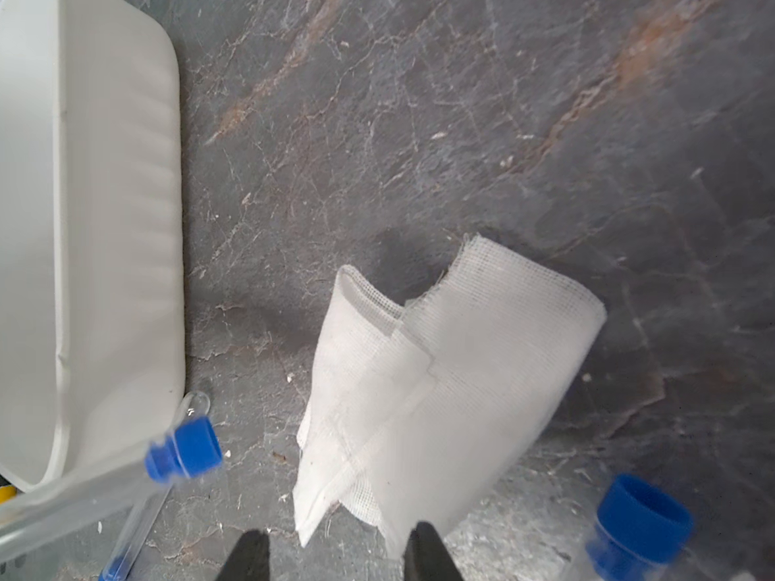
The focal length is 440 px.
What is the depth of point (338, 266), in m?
0.17
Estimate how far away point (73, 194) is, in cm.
18.6
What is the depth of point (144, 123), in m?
0.22
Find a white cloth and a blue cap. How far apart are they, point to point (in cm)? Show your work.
White cloth: at (440, 378), depth ≈ 13.2 cm
Blue cap: at (642, 518), depth ≈ 9.3 cm
Gap across the image ≈ 4.0 cm
Depth gap = 13.2 - 9.3 = 3.9 cm
Distance = sqrt(gap across the image^2 + depth gap^2) = sqrt(4.0^2 + 3.9^2) = 5.6 cm
